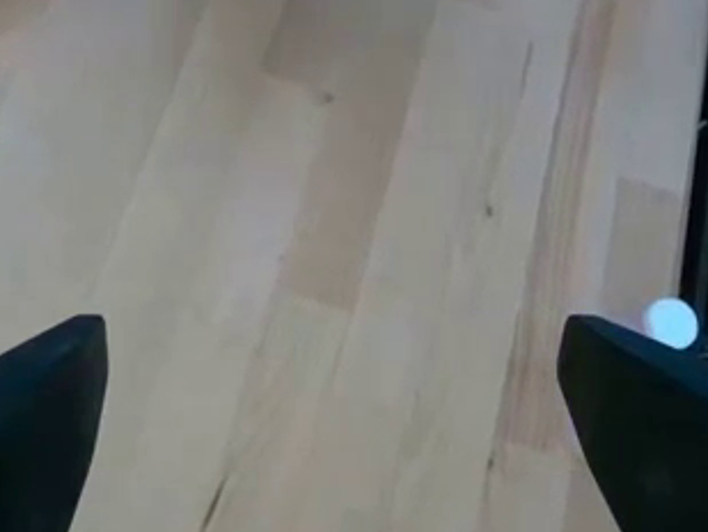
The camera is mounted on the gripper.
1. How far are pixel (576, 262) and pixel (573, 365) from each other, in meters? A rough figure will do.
~0.38m
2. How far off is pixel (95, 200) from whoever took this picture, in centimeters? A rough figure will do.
~41cm
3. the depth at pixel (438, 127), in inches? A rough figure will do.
~19in
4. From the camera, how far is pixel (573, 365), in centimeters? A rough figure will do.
~11cm
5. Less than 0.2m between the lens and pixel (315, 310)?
nope
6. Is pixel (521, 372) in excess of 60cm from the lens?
nope
